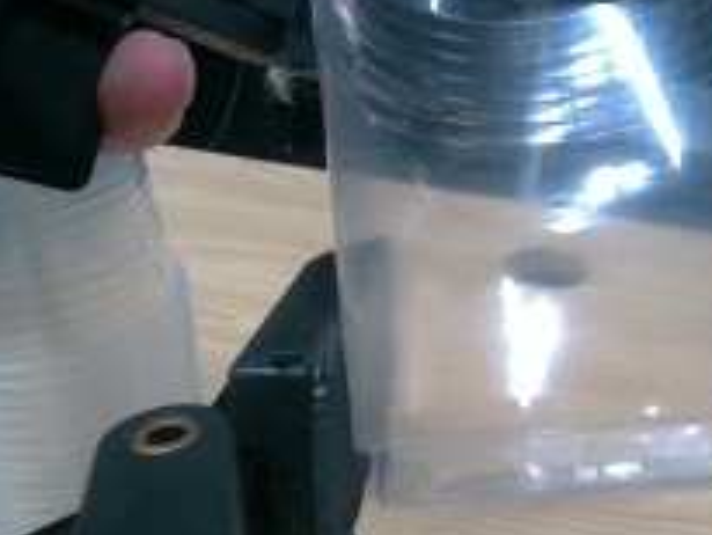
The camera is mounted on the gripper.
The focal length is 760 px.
- sensor-to-surface at [540, 109] distance: 0.078 meters
- more distant: the surface at [8, 185] or the surface at [668, 383]: the surface at [8, 185]
- direct distance the surface at [241, 196]–the surface at [442, 88]: 0.441 meters
- Euclidean the surface at [8, 185]–the surface at [540, 109]: 0.143 meters
- the surface at [668, 383] distance from the surface at [481, 290]: 0.022 meters
- the surface at [630, 95] distance from viewpoint: 0.076 meters
- the surface at [442, 88] depth (from camera): 0.079 meters
- farther from lens, the surface at [481, 290] or the surface at [241, 196]: the surface at [241, 196]
